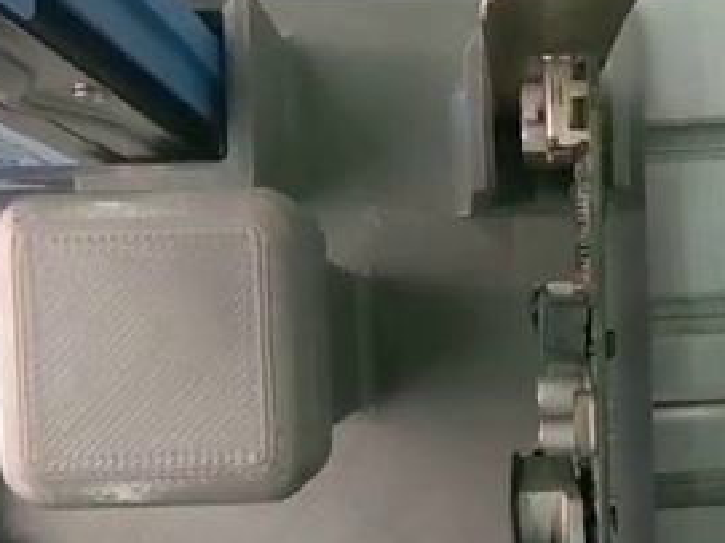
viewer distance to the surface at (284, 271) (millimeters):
98
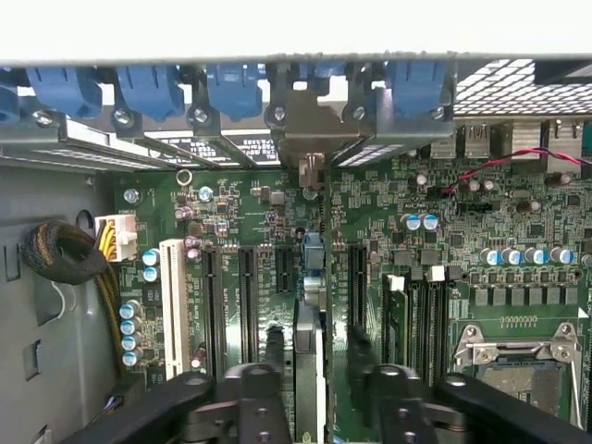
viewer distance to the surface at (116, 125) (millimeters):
94
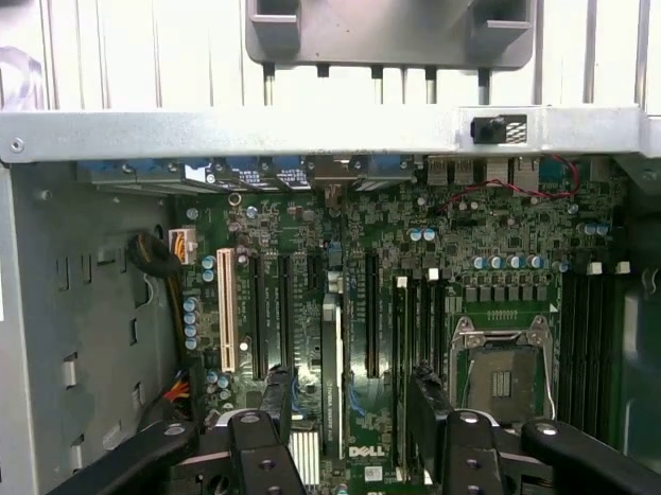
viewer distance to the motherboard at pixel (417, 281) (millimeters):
285
